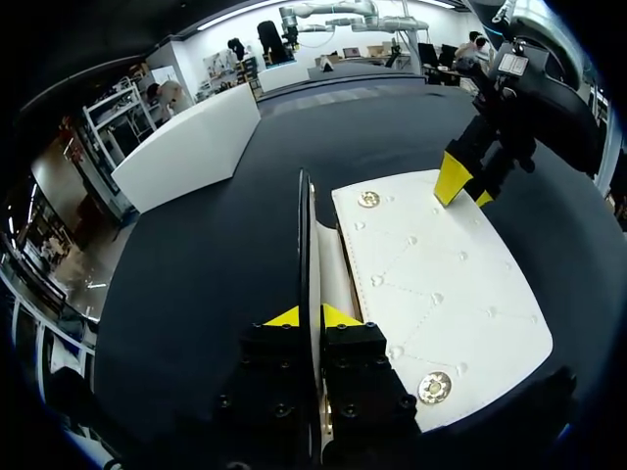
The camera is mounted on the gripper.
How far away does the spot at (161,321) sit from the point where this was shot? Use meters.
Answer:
0.200m
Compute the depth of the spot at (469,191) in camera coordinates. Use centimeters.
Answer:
16.0cm
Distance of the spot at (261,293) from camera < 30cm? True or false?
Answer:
true
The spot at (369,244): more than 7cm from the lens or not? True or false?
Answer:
true
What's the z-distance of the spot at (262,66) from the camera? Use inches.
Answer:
132.3in
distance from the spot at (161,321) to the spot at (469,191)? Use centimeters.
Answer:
39.1cm
